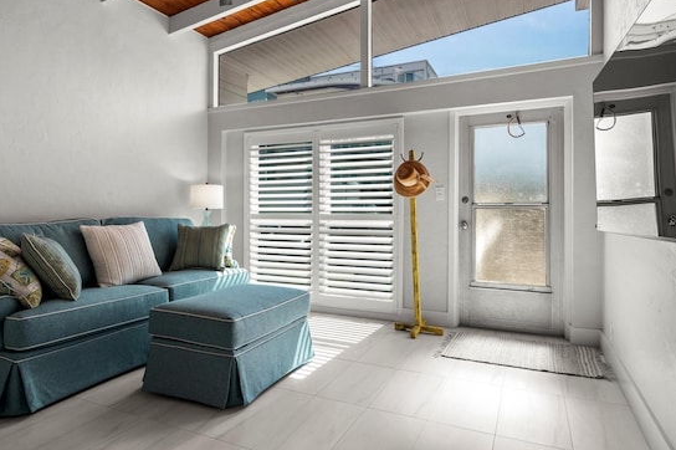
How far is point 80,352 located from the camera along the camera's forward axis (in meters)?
2.56

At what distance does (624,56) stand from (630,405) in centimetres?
185

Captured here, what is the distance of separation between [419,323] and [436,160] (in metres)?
1.48

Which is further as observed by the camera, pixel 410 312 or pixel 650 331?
pixel 410 312

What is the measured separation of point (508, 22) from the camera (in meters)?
3.88

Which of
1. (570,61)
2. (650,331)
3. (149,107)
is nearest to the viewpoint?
(650,331)

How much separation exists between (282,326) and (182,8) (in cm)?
360

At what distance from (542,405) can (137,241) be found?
3.03 metres

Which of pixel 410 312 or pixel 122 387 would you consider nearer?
pixel 122 387

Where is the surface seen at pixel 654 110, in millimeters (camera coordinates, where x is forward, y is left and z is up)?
(1582, -1082, 395)

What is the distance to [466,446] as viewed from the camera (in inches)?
82.7

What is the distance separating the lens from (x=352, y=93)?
4.39 metres

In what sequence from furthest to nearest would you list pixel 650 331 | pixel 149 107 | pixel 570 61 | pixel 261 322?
1. pixel 149 107
2. pixel 570 61
3. pixel 261 322
4. pixel 650 331

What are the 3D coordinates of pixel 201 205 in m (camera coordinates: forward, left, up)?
(4.60, 1.42, 0.20)

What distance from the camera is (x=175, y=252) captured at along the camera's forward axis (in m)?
4.05

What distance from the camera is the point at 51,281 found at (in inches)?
102

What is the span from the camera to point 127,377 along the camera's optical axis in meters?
2.85

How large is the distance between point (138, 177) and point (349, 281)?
7.64ft

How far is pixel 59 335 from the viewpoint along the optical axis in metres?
2.41

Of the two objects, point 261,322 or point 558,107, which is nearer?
point 261,322

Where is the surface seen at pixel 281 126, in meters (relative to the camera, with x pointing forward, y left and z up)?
(4.75, 0.61, 1.06)

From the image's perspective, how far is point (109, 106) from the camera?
3.99 m

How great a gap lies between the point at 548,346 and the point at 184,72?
4.44 metres
